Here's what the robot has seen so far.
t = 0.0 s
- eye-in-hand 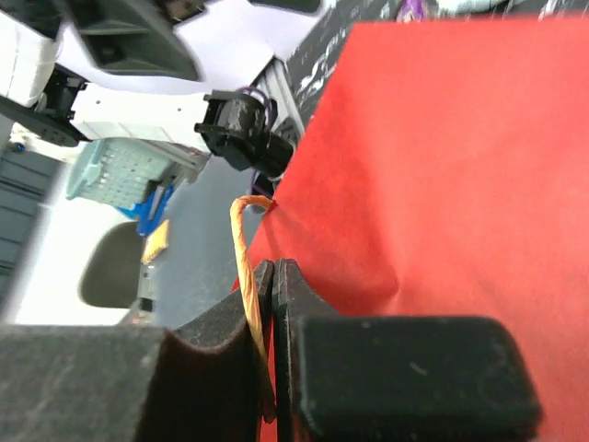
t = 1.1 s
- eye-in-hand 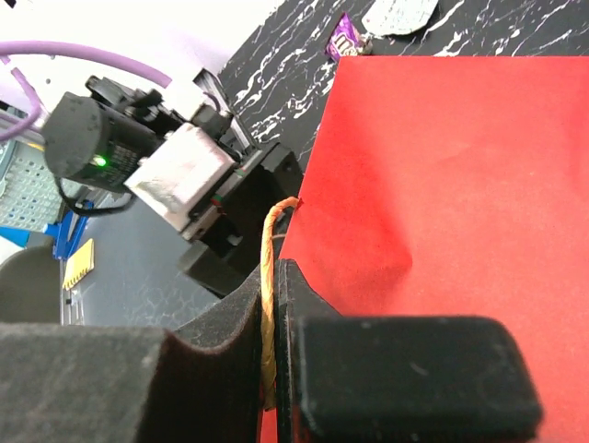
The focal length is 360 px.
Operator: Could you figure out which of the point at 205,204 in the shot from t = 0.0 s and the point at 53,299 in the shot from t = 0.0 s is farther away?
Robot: Looks like the point at 53,299 in the shot from t = 0.0 s.
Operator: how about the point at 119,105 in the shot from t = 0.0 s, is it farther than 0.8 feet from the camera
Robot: Yes.
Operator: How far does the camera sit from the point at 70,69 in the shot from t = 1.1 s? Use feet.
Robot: The depth is 1.1 feet.
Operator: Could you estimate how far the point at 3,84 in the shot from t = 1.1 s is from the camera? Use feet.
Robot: It's about 2.0 feet away.
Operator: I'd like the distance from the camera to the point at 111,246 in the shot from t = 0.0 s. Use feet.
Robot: I'd say 3.9 feet.
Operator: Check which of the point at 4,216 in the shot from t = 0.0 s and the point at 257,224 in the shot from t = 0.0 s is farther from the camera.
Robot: Looks like the point at 4,216 in the shot from t = 0.0 s.
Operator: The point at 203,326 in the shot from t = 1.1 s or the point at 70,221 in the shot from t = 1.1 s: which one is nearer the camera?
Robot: The point at 203,326 in the shot from t = 1.1 s is nearer the lens.
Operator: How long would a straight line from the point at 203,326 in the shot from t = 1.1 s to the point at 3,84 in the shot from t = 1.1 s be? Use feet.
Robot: My estimate is 2.5 feet.
